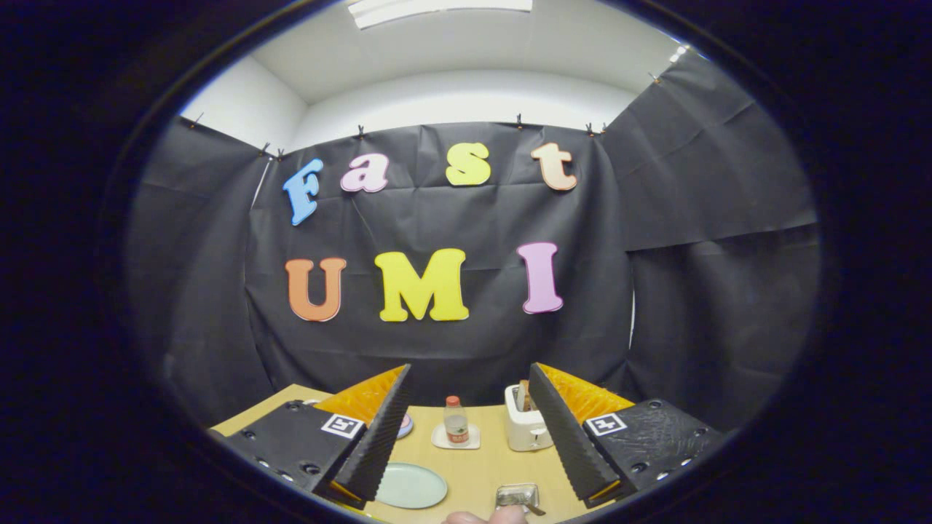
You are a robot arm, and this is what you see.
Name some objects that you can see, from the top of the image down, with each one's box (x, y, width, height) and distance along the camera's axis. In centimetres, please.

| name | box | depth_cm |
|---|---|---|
| black curtain | [246, 123, 385, 282] | 91.1 |
| colorful foam letter | [446, 143, 45, 43] | 92.6 |
| colorful foam letter | [531, 143, 46, 48] | 94.3 |
| colorful foam letter | [341, 154, 48, 39] | 88.8 |
| colorful foam letter | [283, 159, 40, 67] | 86.5 |
| colorful foam letter | [516, 242, 48, 72] | 86.8 |
| colorful foam letter | [375, 248, 94, 74] | 85.2 |
| colorful foam letter | [285, 258, 62, 64] | 80.7 |
| white toaster | [505, 384, 48, 67] | 37.6 |
| bottle with red cap | [444, 396, 25, 50] | 42.0 |

